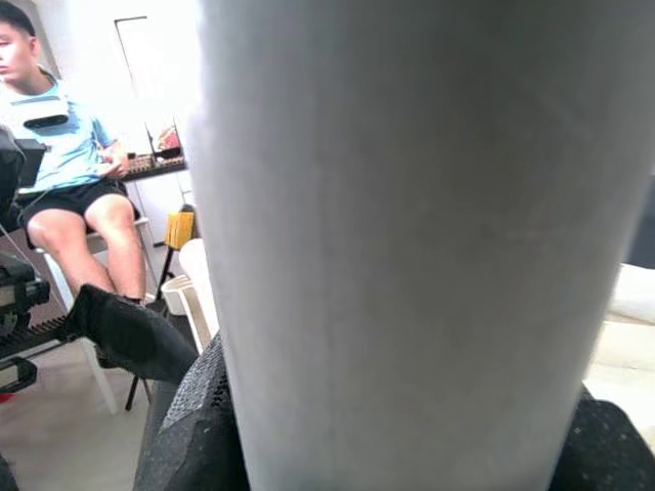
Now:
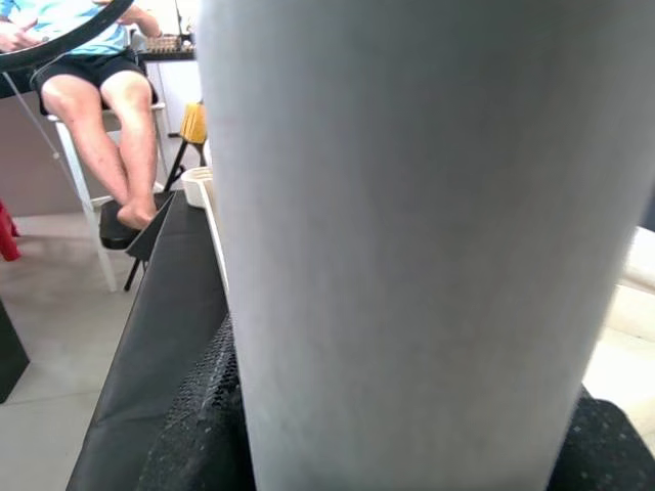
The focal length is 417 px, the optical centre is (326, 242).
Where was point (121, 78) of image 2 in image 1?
[103, 202]
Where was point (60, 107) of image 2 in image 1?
[45, 240]
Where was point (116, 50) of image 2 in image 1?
[96, 178]
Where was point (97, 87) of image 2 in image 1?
[81, 214]
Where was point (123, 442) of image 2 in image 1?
out of view
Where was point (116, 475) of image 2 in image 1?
out of view
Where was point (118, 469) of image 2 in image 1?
out of view
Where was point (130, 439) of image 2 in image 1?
out of view
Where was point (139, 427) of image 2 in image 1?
out of view
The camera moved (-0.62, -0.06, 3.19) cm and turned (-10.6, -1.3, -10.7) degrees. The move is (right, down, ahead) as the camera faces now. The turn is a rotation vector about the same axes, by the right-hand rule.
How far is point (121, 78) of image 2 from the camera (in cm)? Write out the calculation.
In image 1: (103, 202)
Lens distortion: small
Corrected for the turn = (103, 202) rotated by (10.6, 1.3, 10.7) degrees = (124, 81)
Shift in x = 124 - 121 = 3 px, too small to triangulate
Depth by eye ~ 109.1 cm
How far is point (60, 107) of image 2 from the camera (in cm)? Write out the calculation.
In image 1: (45, 240)
Lens distortion: small
Corrected for the turn = (45, 240) rotated by (10.6, 1.3, 10.7) degrees = (63, 110)
Shift in x = 63 - 60 = 3 px, too small to triangulate
Depth by eye ~ 102.6 cm
